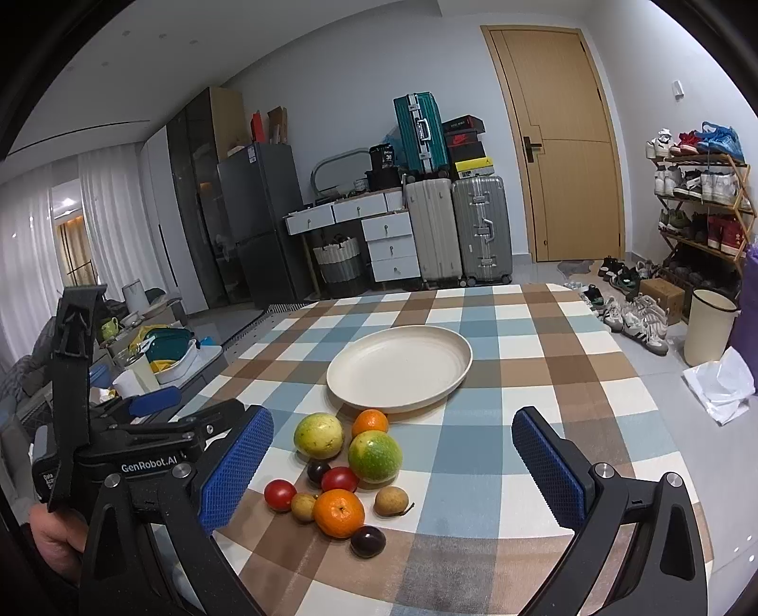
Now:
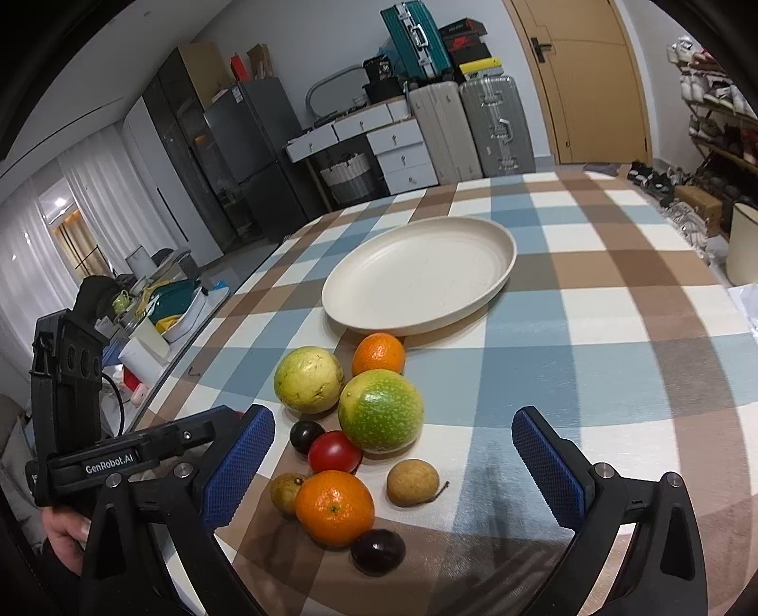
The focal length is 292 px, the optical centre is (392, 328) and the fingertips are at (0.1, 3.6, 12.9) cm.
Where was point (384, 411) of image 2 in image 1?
[382, 452]
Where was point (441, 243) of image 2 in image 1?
[419, 346]
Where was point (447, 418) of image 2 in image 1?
[414, 467]
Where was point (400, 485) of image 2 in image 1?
[384, 499]
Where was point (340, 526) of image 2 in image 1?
[345, 521]
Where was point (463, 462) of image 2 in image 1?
[424, 493]
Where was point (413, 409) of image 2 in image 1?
[398, 455]
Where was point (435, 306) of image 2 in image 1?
[410, 394]
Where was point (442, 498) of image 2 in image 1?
[410, 513]
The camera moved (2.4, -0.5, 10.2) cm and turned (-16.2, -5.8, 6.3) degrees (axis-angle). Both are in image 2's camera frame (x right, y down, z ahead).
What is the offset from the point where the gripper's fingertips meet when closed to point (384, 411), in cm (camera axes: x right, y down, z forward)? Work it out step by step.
In image 1: (382, 452)
Lens distortion: too large to triangulate
Estimated depth ~ 13.8 cm
Right of the camera = (x - centre x) * depth / focal length = (384 - 392) * 13.8 / 292 = -0.4 cm
Down from the camera = (y - centre y) * depth / focal length = (411 - 328) * 13.8 / 292 = 3.9 cm
Offset = (right, down, depth) - fingertips = (-0.4, 3.9, 13.8) - (0.1, 3.6, 12.9) = (-0.5, 0.3, 0.9) cm
Would closing now pinch that exact spot? maybe
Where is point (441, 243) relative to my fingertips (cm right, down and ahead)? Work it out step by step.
In image 1: (419, 346)
Lens distortion: too large to triangulate
Estimated depth ~ 32.7 cm
Right of the camera ~ 5.7 cm
Down from the camera ~ -9.9 cm
Offset = (right, down, depth) - fingertips = (5.7, -9.9, 32.7) - (0.1, 3.6, 12.9) = (5.6, -13.5, 19.8) cm
Would closing now pinch that exact spot? no
